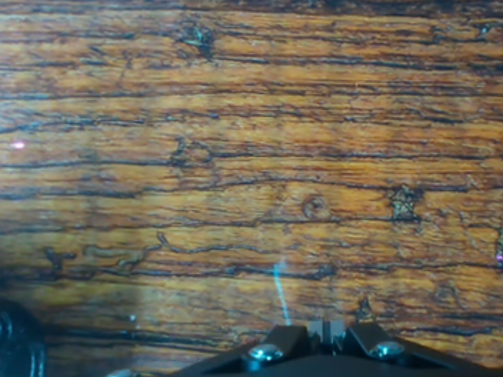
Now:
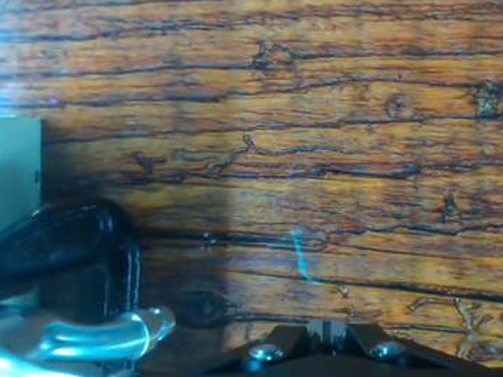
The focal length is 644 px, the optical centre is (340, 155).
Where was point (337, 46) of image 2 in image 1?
[257, 145]
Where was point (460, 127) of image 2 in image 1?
[376, 229]
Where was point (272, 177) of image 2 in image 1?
[184, 276]
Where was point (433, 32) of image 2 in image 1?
[352, 134]
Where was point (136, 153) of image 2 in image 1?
[46, 248]
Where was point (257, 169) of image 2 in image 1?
[170, 267]
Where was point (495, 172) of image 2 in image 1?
[409, 275]
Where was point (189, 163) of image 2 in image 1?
[100, 259]
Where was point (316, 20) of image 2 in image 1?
[236, 120]
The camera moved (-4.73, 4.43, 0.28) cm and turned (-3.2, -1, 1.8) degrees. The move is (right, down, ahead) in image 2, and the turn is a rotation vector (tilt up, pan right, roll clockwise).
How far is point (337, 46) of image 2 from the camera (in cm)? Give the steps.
Match in image 1: (257, 145)
Lens distortion: small
With the camera's turn undone = (257, 145) rotated by (3.2, 1, -1.8) degrees = (267, 111)
Disparity in x = 267 − 337 = -70 px
Pixels from centre = 267 − 340 = -73 px
Depth = (focal length × move right − pixels from centre × move ahead) / disparity = (644 × (-4.73) − (-73) × 0.28) / (-70) = (-3046.12 − (-20.44)) / (-70) = -3025.68 / (-70) = 43.2 cm
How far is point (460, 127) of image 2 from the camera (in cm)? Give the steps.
Match in image 1: (376, 229)
Lens distortion: small
With the camera's turn undone = (376, 229) rotated by (3.2, 1, -1.8) degrees = (389, 191)
Disparity in x = 389 − 460 = -71 px
Pixels from centre = 389 − 340 = 49 px
Depth = (focal length × move right − pixels from centre × move ahead) / disparity = (644 × (-4.73) − 49 × 0.28) / (-71) = (-3046.12 − 13.72) / (-71) = -3059.84 / (-71) = 43.1 cm
